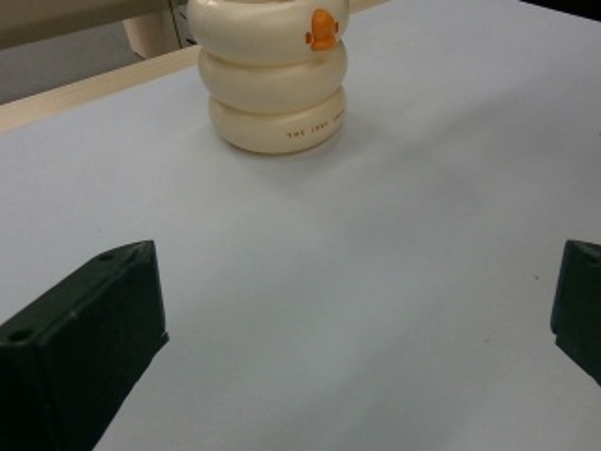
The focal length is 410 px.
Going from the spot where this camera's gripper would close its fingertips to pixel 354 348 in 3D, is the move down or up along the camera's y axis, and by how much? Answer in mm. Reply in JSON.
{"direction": "down", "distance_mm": 51}

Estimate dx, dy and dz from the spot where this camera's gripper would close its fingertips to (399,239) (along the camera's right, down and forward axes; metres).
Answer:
(0.042, 0.001, 0.126)

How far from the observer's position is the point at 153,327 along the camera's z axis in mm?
85

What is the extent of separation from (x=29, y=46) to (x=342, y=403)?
2.032m

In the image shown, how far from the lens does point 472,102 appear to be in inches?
13.50

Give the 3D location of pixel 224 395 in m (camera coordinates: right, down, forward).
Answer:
(-0.033, 0.074, 0.180)

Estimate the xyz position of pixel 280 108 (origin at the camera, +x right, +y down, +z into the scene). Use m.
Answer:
(-0.012, -0.076, 0.267)

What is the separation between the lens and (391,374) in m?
0.182

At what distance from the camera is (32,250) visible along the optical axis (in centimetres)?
24.7

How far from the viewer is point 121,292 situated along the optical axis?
0.075 m

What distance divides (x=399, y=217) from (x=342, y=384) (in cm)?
11.3

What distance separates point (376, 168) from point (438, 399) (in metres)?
0.163

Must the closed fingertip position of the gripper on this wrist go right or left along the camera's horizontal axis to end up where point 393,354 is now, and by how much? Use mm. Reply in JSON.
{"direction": "right", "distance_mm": 27}

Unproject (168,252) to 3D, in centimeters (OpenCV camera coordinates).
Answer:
(-7.6, 1.6, 24.1)

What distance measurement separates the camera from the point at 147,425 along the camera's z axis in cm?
17.3

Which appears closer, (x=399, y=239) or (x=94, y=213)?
(x=399, y=239)

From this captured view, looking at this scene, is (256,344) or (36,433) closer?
(36,433)

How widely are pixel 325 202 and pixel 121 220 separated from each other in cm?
12.9

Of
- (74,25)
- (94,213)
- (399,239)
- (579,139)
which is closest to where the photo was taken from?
(399,239)

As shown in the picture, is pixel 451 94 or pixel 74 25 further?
pixel 74 25

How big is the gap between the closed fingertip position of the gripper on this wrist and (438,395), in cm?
10.0

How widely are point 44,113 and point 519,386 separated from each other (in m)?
0.443

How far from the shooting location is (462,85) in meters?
0.364

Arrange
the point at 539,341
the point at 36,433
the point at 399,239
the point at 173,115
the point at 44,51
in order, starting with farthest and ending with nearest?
the point at 44,51 → the point at 173,115 → the point at 399,239 → the point at 539,341 → the point at 36,433

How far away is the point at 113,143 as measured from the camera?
323 mm

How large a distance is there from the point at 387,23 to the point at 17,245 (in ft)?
1.421

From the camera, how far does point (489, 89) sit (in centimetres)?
35.7
